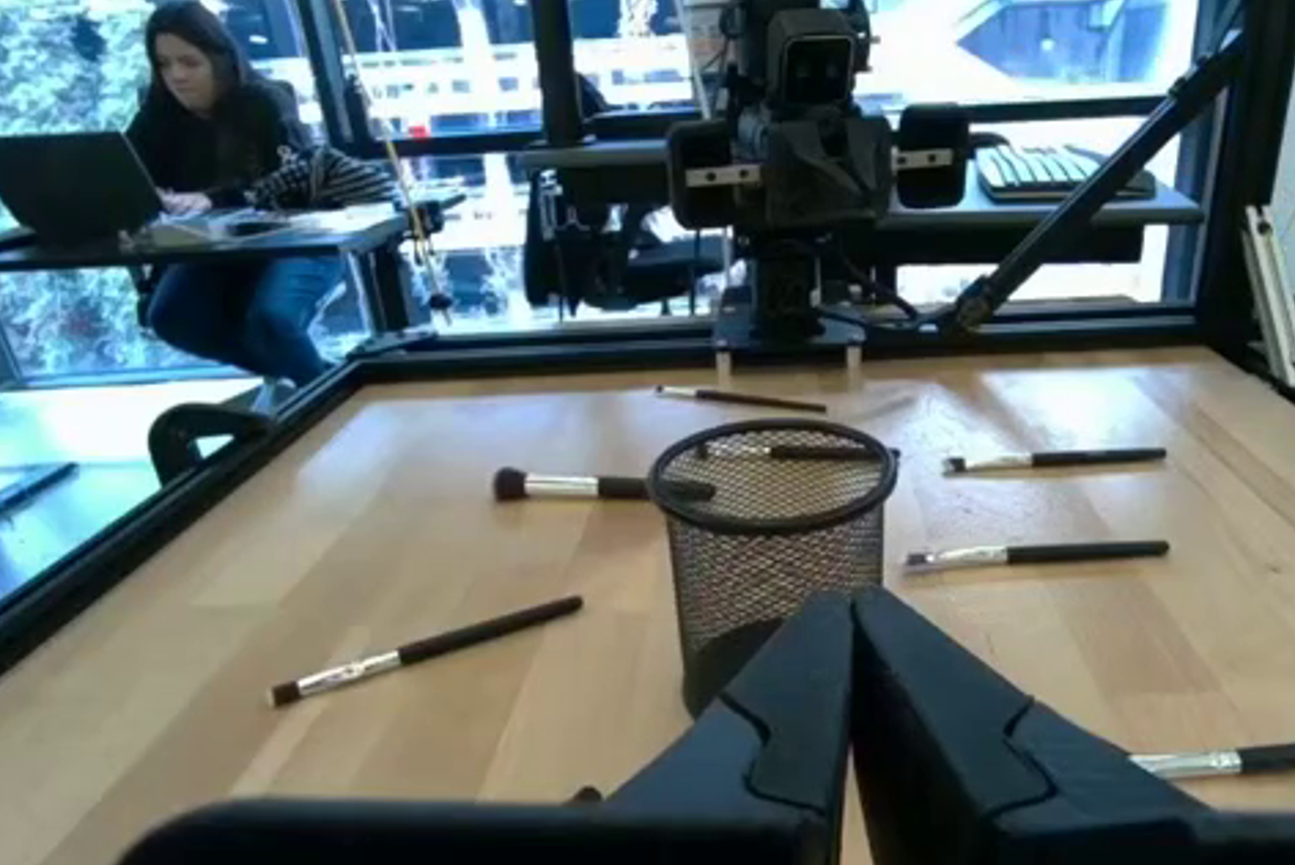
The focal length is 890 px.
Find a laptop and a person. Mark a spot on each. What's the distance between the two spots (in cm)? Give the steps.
Laptop: pixel (53, 182), depth ~ 205.2 cm
Person: pixel (212, 146), depth ~ 262.2 cm
Offset in the image plane ~ 29.2 cm
Depth offset = 262.2 - 205.2 = 57.0 cm
Total distance = sqrt(offset in the image plane**2 + depth offset**2) = sqrt(29.2**2 + 57.0**2) = 64.0 cm
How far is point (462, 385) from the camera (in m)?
0.758
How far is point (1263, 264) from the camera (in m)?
0.671
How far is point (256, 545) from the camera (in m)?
0.507
